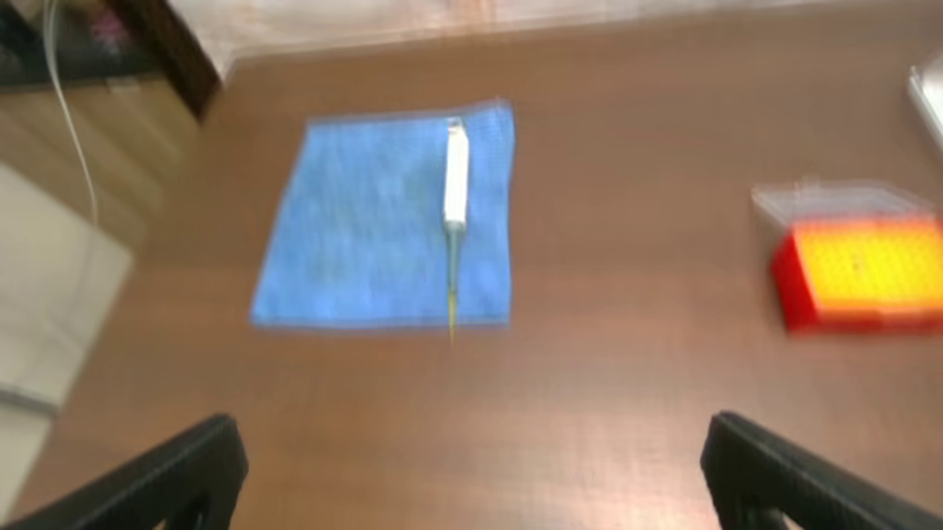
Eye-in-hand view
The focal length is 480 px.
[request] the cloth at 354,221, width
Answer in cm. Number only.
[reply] 29.0
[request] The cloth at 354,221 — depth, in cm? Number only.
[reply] 57.7
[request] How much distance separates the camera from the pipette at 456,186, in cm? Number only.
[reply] 53.4
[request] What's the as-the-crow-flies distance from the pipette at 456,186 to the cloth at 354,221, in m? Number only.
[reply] 0.135
